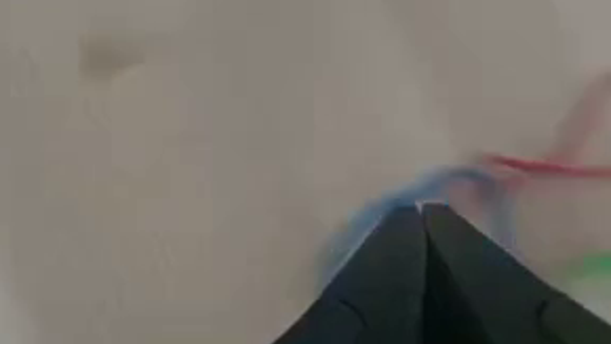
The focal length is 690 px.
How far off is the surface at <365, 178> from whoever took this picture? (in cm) approx. 20.4 cm
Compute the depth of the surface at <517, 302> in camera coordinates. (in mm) approx. 72 mm
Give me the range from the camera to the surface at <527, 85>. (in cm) approx. 20.2 cm
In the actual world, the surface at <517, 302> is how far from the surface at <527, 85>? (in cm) approx. 14.3 cm
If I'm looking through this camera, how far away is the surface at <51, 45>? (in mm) approx. 221 mm
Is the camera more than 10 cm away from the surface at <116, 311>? yes
